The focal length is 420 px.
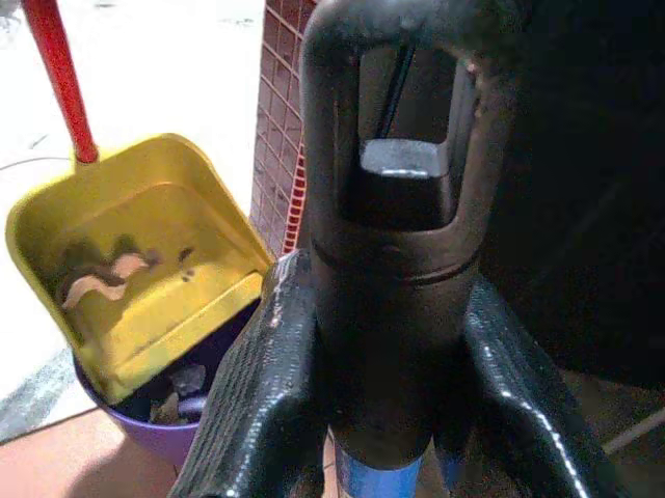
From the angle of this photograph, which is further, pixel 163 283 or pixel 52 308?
pixel 163 283

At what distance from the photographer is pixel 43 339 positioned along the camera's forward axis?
0.857 meters

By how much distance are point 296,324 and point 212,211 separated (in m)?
0.555

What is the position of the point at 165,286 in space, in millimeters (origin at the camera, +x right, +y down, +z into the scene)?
(-222, 58, 567)

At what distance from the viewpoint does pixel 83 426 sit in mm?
761

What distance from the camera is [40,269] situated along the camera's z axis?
486 mm

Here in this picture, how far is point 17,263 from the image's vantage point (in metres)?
0.427

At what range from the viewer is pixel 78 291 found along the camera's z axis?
50.0 cm

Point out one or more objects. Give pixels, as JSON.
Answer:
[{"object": "broom handle", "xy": [395, 208]}]

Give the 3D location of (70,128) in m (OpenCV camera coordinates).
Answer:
(-0.262, -0.116, 0.425)

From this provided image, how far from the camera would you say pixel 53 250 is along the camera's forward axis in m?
0.512

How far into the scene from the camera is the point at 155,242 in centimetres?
57.3

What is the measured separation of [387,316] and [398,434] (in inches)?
1.22

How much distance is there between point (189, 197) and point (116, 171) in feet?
0.353

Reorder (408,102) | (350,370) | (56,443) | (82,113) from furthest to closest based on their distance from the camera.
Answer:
(56,443) → (408,102) → (82,113) → (350,370)

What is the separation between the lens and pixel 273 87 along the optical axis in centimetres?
65.6

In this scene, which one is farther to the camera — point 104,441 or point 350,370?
point 104,441

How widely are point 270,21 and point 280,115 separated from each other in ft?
0.443
